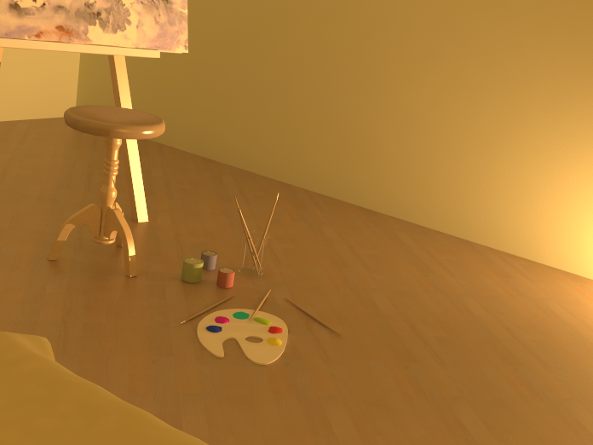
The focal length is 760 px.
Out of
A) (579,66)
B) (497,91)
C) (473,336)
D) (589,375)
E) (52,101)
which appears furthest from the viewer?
(52,101)

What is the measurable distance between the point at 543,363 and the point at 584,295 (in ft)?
2.82

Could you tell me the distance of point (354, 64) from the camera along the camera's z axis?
4.00 meters

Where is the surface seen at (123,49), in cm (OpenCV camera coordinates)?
(-70, -70, 306)

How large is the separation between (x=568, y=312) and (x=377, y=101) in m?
1.52

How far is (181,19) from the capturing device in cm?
325

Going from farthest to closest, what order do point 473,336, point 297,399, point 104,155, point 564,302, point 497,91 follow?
1. point 104,155
2. point 497,91
3. point 564,302
4. point 473,336
5. point 297,399

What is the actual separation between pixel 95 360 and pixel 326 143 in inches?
90.3

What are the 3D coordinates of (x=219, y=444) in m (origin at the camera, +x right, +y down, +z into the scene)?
(-0.19, 0.54, 1.87)

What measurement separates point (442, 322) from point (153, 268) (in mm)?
1091

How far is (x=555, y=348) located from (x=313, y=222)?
1.39 m

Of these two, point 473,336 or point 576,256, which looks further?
point 576,256

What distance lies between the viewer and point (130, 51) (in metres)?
3.09

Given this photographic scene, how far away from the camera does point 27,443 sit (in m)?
1.08

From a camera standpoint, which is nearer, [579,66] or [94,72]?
[579,66]

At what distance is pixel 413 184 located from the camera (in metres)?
3.94

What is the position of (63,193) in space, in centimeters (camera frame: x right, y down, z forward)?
(-107, -13, 354)

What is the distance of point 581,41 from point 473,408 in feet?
6.42

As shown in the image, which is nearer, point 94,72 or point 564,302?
point 564,302

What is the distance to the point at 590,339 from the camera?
2837 mm

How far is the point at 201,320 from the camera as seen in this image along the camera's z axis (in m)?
2.49

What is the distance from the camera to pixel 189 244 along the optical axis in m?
3.16

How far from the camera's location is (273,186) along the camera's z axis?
14.0 ft
